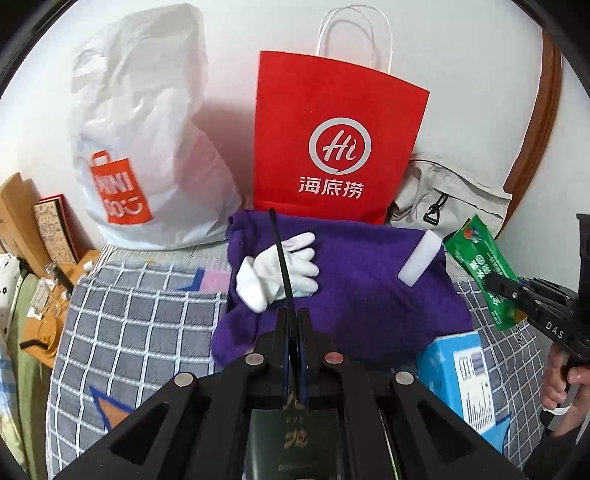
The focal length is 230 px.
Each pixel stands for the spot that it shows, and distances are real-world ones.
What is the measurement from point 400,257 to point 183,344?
0.353m

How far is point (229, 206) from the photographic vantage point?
320 millimetres

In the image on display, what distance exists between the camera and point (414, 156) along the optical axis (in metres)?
0.325

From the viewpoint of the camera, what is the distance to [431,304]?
11.77 inches

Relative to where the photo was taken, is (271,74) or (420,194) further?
(420,194)

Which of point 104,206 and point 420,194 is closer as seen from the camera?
point 104,206

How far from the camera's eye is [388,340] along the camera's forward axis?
0.806 feet

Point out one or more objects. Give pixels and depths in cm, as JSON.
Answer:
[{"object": "dark green box", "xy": [295, 443], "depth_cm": 12.9}, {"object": "white plastic bag", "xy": [148, 148], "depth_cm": 17.1}]

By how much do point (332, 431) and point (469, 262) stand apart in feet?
0.673

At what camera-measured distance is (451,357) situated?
19.0cm

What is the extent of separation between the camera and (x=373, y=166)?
0.291 metres

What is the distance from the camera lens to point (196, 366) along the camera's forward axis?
0.211 m

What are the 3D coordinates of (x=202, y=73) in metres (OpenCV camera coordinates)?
(-0.093, -0.192, 0.166)

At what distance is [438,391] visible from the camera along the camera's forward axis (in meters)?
0.180

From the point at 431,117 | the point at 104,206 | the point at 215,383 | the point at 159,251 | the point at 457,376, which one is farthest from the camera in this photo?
the point at 431,117

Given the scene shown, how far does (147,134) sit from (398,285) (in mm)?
377

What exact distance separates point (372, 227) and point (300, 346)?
0.312 metres

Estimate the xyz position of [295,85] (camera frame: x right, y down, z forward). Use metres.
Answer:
(0.005, -0.199, 0.209)
